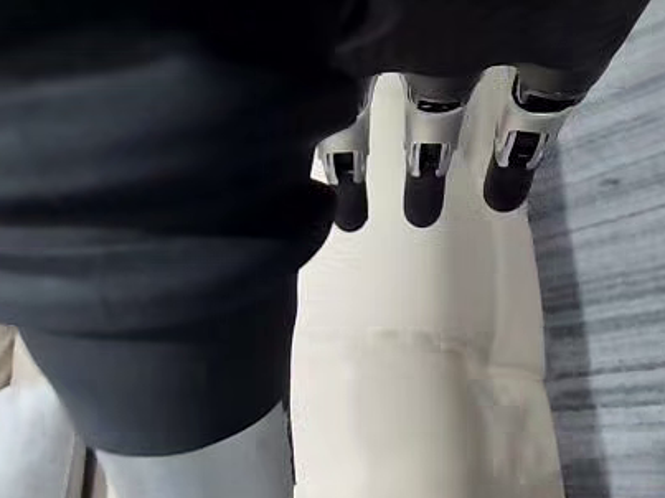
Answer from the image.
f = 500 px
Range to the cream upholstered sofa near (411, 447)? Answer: 0.339 m.
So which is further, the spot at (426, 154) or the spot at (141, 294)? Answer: The spot at (426, 154).
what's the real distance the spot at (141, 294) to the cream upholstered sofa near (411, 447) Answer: 0.324 m.
